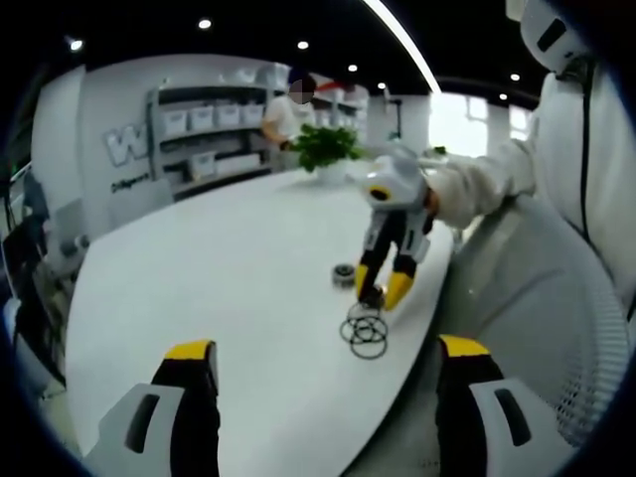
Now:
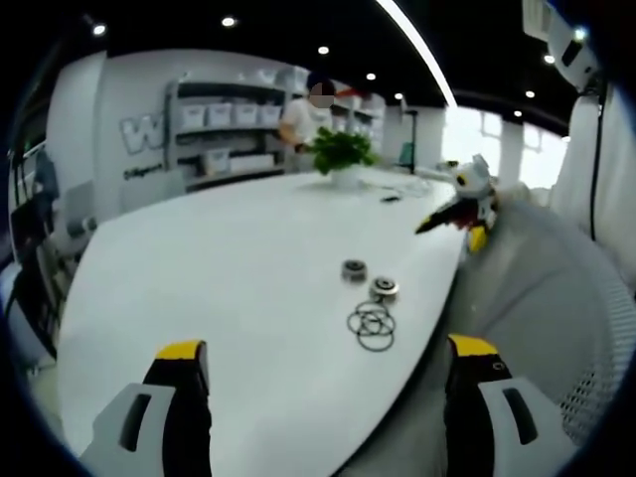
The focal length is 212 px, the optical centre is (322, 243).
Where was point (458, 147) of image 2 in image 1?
[444, 133]
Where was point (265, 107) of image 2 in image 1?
[248, 107]
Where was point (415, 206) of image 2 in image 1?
hidden
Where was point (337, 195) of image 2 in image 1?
[324, 192]
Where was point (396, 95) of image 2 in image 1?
[379, 85]
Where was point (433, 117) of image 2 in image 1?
[418, 105]
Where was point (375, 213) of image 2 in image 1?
[363, 209]
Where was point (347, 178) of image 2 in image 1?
[333, 174]
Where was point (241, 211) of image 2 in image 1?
[229, 218]
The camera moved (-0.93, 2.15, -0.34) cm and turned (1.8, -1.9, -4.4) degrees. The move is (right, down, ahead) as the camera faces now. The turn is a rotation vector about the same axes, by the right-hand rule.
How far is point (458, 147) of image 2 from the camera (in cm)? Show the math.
Match in image 1: (444, 133)
Lens distortion: too large to triangulate
Depth ≈ 371.2 cm
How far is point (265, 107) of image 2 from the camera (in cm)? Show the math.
Match in image 1: (248, 107)
Lens distortion: too large to triangulate
Depth ≈ 204.0 cm
